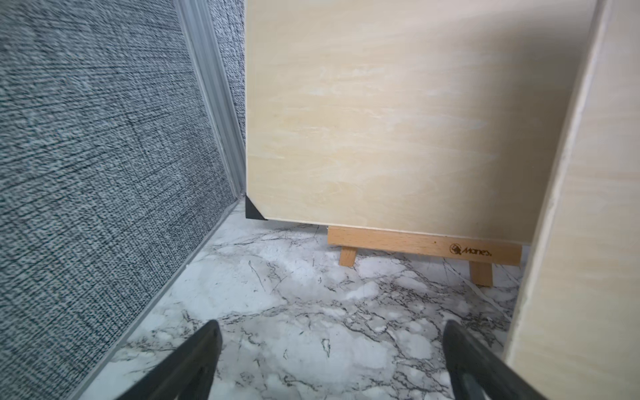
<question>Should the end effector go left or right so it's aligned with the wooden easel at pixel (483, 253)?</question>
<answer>right</answer>
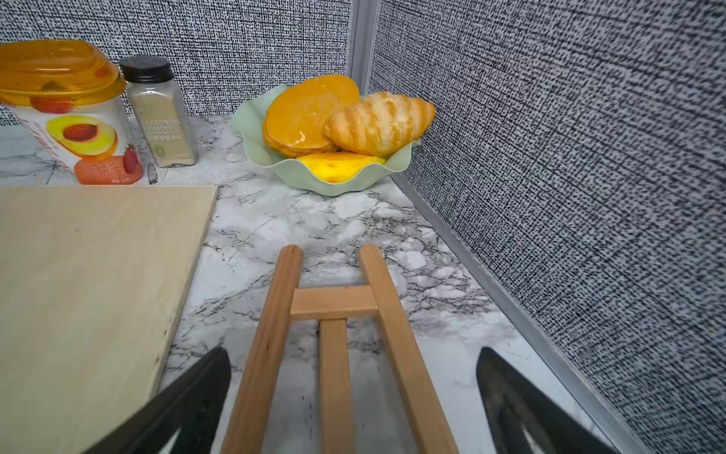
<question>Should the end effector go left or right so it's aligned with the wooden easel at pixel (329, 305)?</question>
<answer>left</answer>
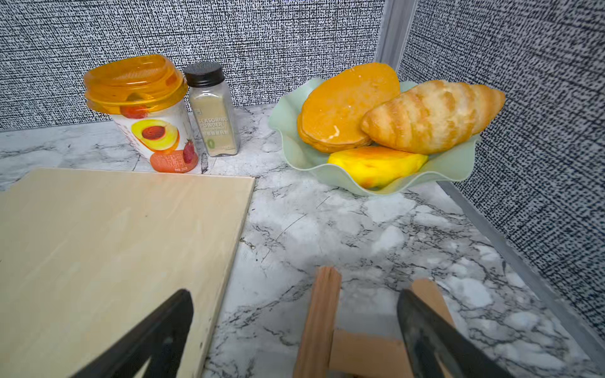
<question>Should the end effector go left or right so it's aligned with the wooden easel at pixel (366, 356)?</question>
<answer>right</answer>
